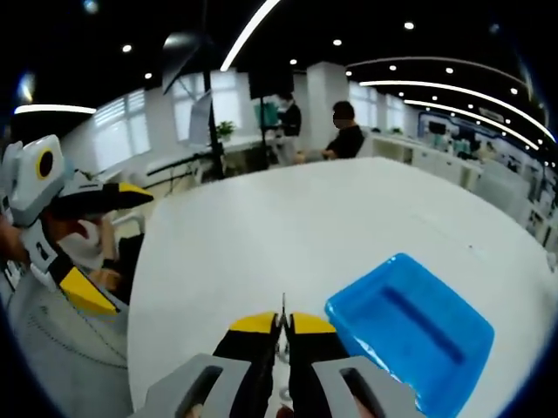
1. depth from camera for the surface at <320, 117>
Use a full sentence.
The surface at <320, 117> lies at roughly 303.1 centimeters from the camera.
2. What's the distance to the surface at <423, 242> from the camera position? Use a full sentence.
From the lens, the surface at <423, 242> is about 27.7 centimeters away.
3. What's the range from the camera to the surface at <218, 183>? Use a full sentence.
The surface at <218, 183> appears at a camera distance of 62.7 centimeters.
